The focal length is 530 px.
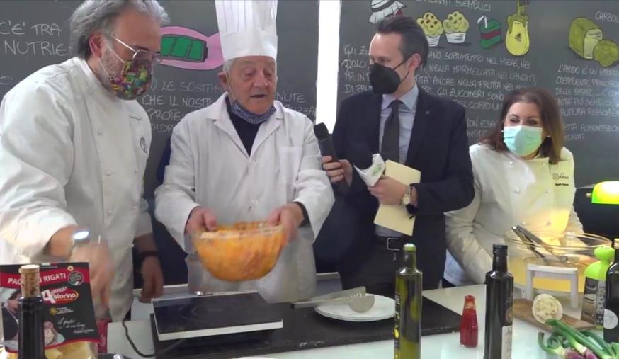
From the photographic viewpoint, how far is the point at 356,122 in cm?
203

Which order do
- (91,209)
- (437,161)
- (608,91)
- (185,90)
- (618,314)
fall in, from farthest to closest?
1. (608,91)
2. (185,90)
3. (437,161)
4. (91,209)
5. (618,314)

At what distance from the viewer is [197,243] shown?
4.47 feet

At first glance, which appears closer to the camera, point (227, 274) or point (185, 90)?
point (227, 274)

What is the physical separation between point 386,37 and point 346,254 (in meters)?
0.84

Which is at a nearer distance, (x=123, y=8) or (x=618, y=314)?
(x=618, y=314)

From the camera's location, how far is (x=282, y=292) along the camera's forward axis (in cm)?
187

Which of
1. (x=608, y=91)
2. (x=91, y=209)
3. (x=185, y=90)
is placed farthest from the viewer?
(x=608, y=91)

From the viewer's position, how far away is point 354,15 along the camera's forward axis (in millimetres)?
2684

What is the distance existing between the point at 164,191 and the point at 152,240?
7.6 inches

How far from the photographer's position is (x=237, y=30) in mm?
1825

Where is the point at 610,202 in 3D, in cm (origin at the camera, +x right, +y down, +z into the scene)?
(97, 8, 170)

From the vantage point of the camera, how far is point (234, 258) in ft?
4.32

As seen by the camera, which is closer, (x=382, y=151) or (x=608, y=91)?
(x=382, y=151)

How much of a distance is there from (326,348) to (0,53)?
177cm

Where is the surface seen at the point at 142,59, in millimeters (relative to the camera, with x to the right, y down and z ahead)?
(-499, -360, 1577)

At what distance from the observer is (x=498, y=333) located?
1030mm

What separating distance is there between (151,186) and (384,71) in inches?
45.4

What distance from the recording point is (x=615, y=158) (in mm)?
3502

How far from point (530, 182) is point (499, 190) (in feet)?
0.43

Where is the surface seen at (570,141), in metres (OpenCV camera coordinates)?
(1.67, -0.24, 3.38)

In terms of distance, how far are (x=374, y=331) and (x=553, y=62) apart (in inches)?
103

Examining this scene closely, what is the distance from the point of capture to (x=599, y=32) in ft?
11.1
